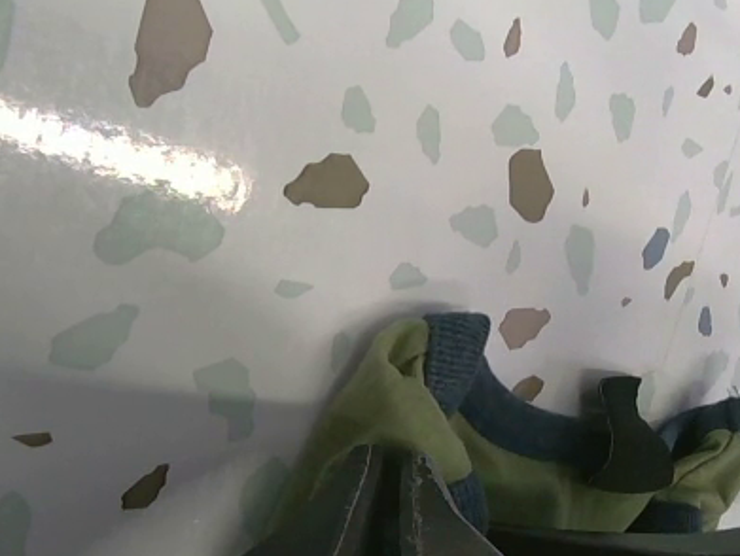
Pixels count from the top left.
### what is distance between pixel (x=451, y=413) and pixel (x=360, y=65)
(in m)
approx. 0.083 meters

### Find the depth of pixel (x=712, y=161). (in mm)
approx. 244 millimeters

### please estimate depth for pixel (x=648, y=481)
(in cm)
approx. 21.5 centimeters

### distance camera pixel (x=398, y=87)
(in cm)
approx. 15.3 centimeters

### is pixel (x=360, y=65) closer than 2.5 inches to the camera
no

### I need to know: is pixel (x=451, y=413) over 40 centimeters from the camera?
no

